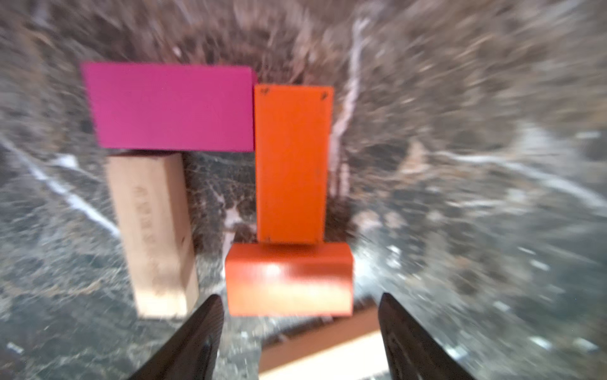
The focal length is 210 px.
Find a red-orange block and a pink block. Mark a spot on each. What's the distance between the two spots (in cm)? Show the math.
Red-orange block: at (281, 279), depth ≈ 9.8 cm
Pink block: at (165, 107), depth ≈ 7.9 cm
Gap across the image ≈ 7.9 cm
Depth gap = 9.8 - 7.9 = 1.9 cm
Straight-line distance = sqrt(gap across the image^2 + depth gap^2) = sqrt(7.9^2 + 1.9^2) = 8.1 cm
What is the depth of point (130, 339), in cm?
12.8
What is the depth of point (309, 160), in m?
0.085
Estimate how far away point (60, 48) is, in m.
0.087
